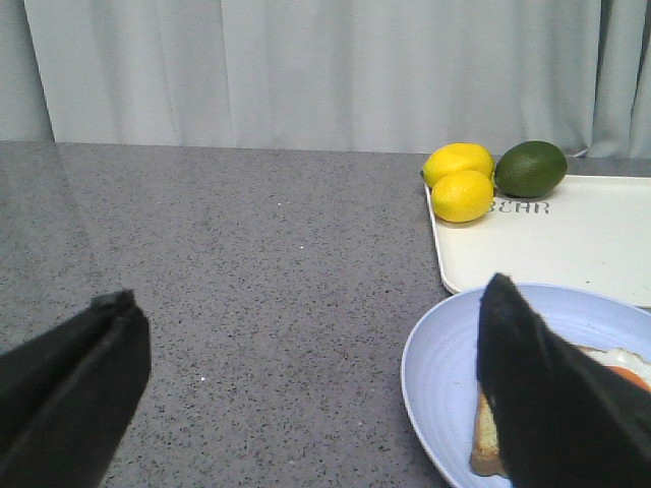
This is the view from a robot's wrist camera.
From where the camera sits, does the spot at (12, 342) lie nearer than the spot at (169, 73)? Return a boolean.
True

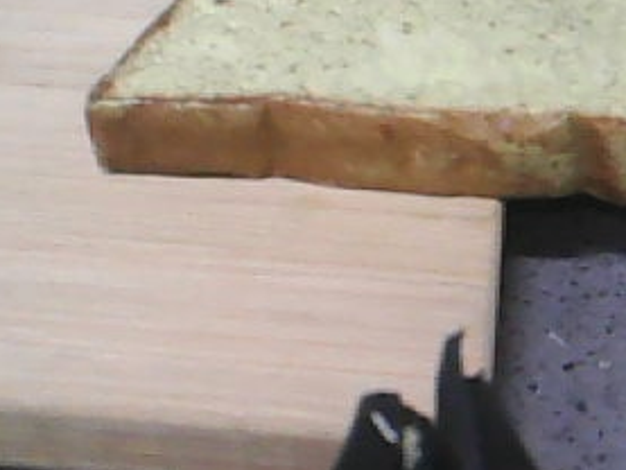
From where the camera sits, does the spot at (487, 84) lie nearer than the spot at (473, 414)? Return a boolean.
False

